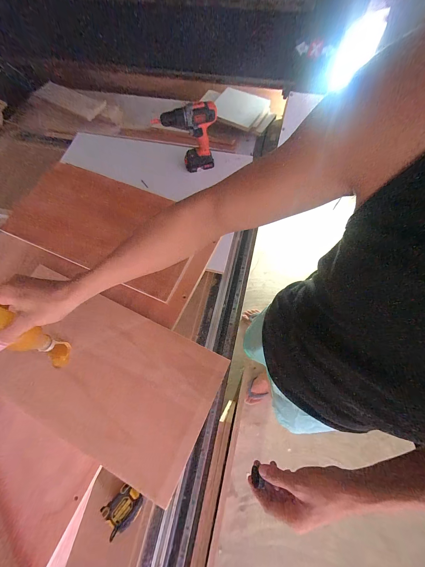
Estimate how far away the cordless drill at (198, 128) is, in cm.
80.1
